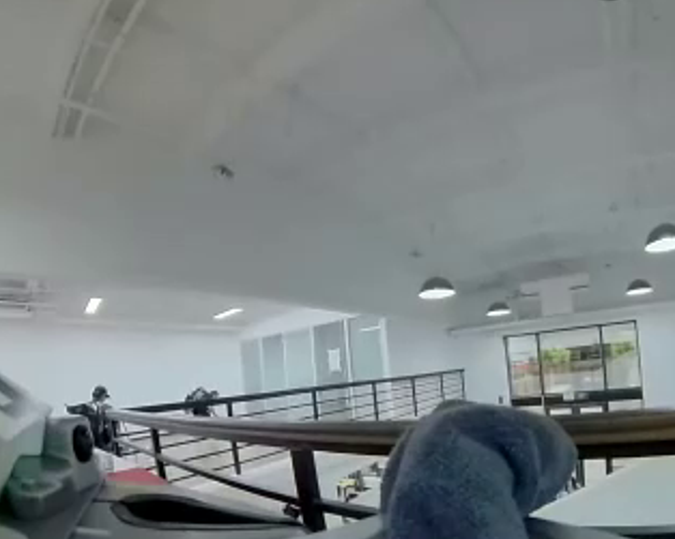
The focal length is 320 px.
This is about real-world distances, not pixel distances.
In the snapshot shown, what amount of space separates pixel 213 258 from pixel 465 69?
10.366 ft

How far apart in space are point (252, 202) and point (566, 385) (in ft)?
24.865

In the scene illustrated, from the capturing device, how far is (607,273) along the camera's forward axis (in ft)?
17.978

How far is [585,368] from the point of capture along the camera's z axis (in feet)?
19.570

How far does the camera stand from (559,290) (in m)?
5.222

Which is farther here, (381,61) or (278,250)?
(278,250)

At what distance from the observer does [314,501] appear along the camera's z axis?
0.769m

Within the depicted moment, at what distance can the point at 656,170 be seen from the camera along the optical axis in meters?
2.968

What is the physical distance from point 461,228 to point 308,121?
9.806 ft

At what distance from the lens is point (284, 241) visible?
4.553 meters

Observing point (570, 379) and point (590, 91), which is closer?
point (590, 91)

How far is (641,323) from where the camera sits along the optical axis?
518.3cm

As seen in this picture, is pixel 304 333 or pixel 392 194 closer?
pixel 392 194

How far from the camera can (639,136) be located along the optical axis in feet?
8.845

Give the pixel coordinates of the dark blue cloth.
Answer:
[465, 503]

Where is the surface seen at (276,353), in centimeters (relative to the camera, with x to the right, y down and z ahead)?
(-161.7, 205.4, 854.4)

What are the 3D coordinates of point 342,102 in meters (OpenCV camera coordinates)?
(-0.025, -1.605, 3.240)

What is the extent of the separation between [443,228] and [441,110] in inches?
93.29
